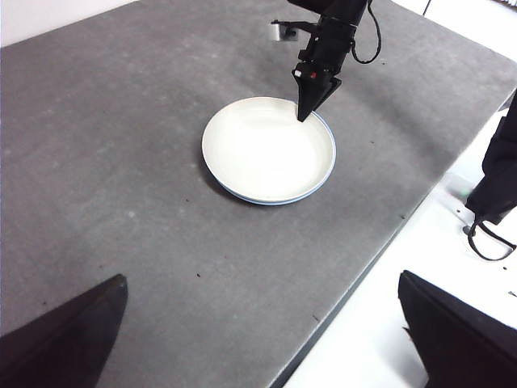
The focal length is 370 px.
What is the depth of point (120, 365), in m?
0.407
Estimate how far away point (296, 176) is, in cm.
58.2
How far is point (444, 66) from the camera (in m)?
0.840
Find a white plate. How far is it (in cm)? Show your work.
Location: (270, 158)
Endpoints: (203, 150), (335, 150)
Apparent size = 335 − 203 = 132 px
Actual size ≈ 21.3 cm
Distance = focal length × actual size / apparent size = 370 × 21.3 / 132 = 59.7 cm
